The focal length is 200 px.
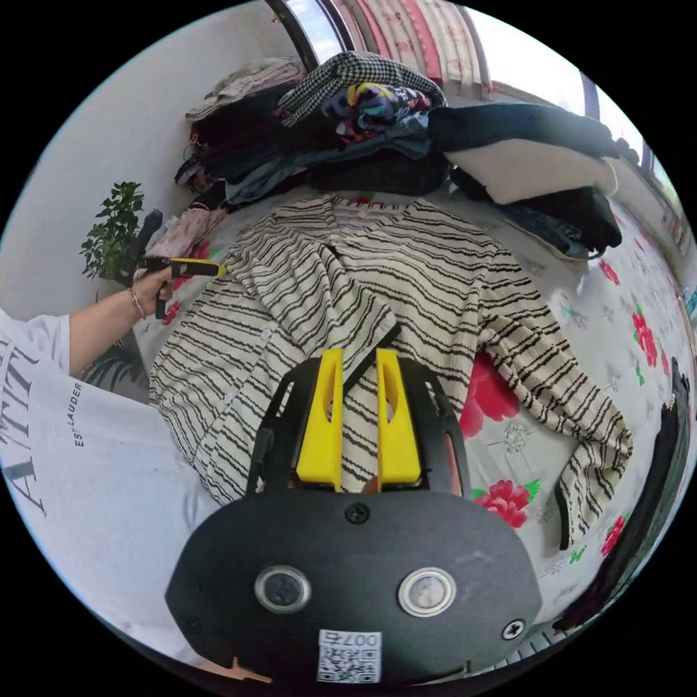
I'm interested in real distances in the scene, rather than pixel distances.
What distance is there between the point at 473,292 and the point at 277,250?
498 mm

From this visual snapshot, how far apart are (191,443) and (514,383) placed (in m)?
0.672

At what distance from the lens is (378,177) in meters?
0.550

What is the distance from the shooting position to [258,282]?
478 mm

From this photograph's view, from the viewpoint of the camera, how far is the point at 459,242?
1.341 feet

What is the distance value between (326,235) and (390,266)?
0.257 m

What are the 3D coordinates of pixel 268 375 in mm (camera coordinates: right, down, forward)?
(-157, 43, 388)

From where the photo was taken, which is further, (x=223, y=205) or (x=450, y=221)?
(x=223, y=205)

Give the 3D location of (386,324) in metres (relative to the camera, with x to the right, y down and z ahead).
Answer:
(0.069, -0.051, 0.351)

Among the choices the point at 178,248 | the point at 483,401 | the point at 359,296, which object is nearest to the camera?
the point at 483,401

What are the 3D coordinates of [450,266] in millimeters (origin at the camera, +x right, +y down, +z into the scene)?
(228, -193, 396)

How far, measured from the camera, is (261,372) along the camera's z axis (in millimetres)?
410

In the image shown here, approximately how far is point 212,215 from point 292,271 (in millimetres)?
938

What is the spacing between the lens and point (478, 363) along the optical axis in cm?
31.0

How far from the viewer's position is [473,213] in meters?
0.459

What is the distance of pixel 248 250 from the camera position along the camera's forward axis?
0.552 meters

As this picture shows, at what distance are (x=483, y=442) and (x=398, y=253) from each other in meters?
0.404

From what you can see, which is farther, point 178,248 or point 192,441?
point 178,248

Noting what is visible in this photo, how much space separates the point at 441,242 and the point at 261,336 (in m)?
0.484

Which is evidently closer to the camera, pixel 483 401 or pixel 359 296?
pixel 483 401

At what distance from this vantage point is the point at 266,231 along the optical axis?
1.900ft

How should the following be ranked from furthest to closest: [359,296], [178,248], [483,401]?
[178,248] > [359,296] > [483,401]

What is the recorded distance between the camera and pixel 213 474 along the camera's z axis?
33.6 cm
